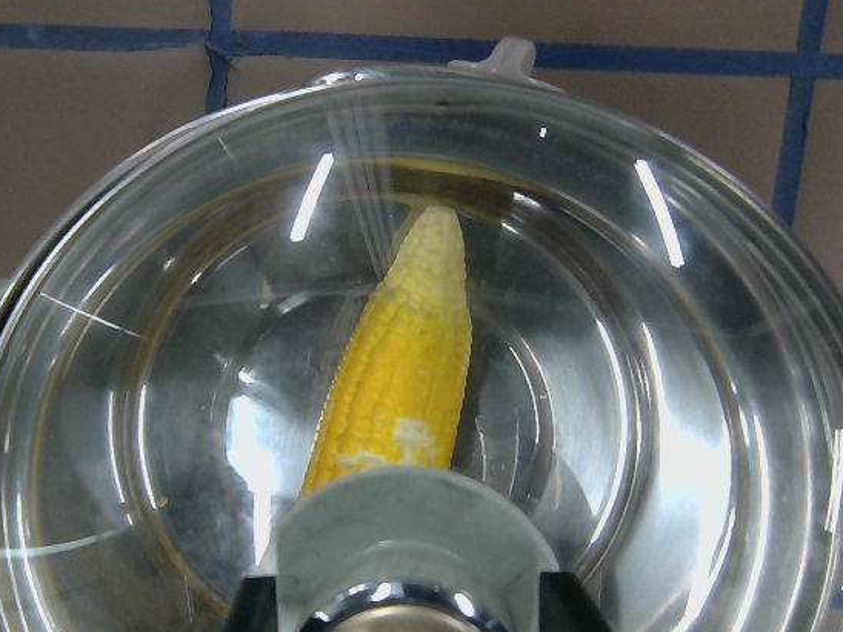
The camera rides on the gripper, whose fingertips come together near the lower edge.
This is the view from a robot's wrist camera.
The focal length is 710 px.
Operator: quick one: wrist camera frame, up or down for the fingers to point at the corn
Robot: Up
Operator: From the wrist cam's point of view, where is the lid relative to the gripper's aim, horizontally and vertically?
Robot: 95 millimeters right; 30 millimeters up
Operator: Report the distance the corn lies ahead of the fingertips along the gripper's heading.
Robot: 72 millimeters
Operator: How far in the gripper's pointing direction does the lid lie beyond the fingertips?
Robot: 99 millimeters
